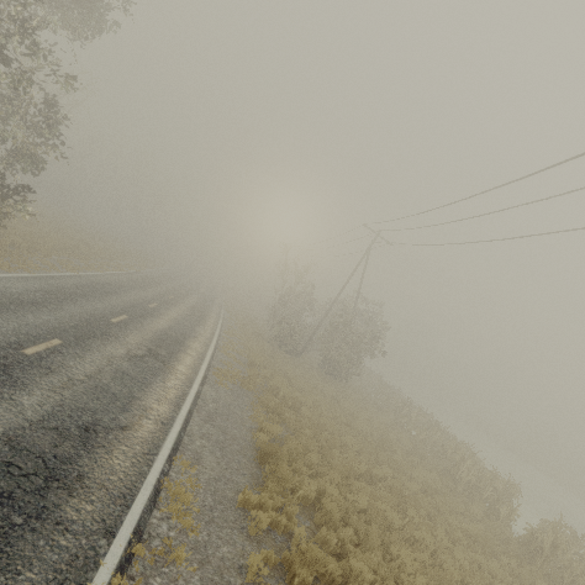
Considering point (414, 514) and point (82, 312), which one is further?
point (82, 312)

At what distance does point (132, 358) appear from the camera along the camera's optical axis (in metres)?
12.0

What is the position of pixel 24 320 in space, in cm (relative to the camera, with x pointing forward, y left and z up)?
(1073, 699, -80)

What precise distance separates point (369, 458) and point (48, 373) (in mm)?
11069

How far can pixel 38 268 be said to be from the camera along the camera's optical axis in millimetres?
17405

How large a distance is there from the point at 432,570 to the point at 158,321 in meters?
14.5

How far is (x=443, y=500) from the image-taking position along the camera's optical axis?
1374 cm

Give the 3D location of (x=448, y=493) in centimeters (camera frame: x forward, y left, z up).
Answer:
(1509, -639, -824)

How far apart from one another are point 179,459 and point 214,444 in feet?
5.29

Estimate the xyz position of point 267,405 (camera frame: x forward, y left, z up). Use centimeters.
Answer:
(1449, 92, -428)

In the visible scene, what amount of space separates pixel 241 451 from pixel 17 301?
25.7 ft

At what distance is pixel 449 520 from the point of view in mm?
12375

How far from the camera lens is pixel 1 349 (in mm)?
8552

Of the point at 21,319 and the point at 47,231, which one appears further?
the point at 47,231

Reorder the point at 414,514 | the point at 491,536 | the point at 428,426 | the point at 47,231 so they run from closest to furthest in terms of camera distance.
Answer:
the point at 414,514 → the point at 491,536 → the point at 428,426 → the point at 47,231

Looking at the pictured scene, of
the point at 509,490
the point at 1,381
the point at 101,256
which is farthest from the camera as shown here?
the point at 101,256

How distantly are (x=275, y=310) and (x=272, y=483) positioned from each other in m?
27.5

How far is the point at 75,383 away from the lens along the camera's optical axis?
344 inches

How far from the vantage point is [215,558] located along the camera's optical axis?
233 inches

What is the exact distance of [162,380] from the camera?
11564 mm

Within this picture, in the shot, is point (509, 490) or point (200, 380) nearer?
point (200, 380)
